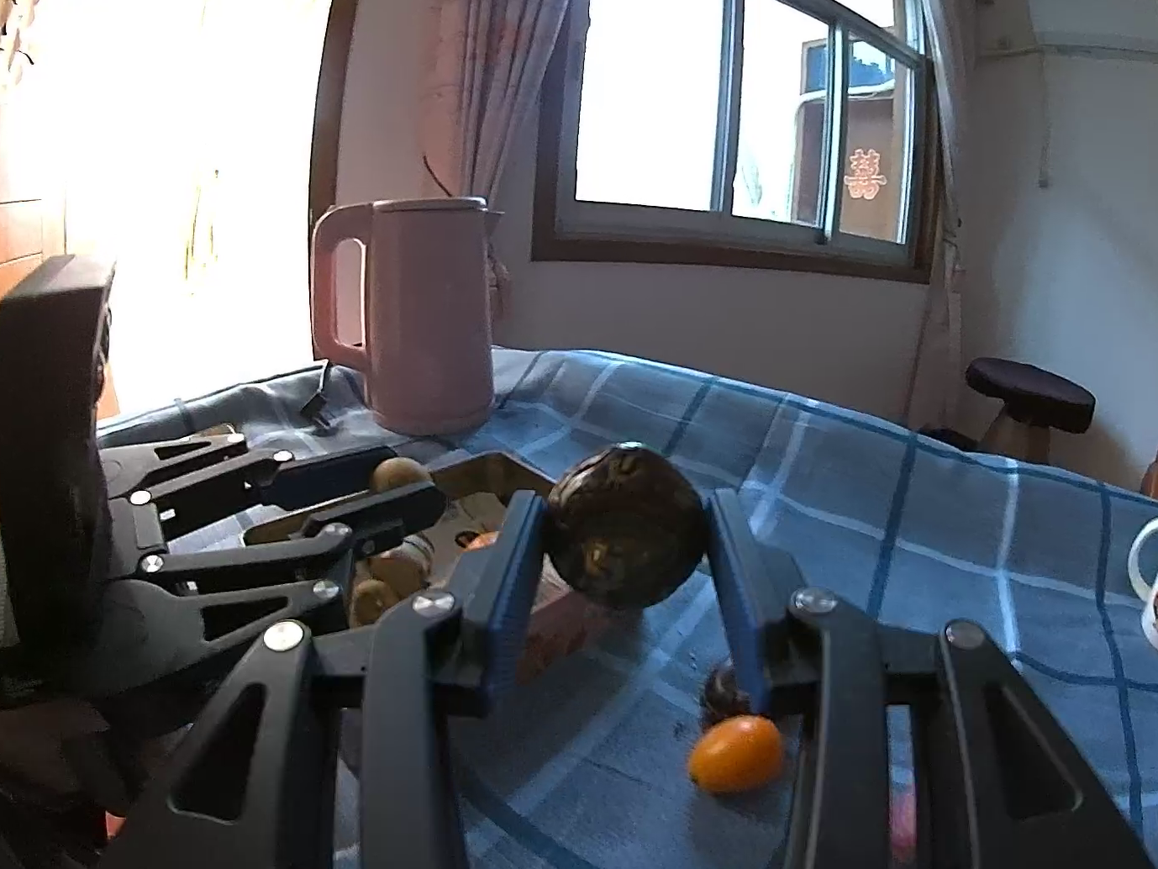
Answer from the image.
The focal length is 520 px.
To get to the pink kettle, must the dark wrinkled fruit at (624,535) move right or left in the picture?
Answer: Left.
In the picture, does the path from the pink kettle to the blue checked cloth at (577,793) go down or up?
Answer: Down.
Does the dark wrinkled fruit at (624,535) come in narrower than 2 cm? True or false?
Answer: False.
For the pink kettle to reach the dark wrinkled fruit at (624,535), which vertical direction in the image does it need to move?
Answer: Down.
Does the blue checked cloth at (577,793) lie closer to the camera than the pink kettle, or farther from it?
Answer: Closer.
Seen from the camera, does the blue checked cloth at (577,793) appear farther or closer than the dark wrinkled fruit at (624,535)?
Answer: Farther.
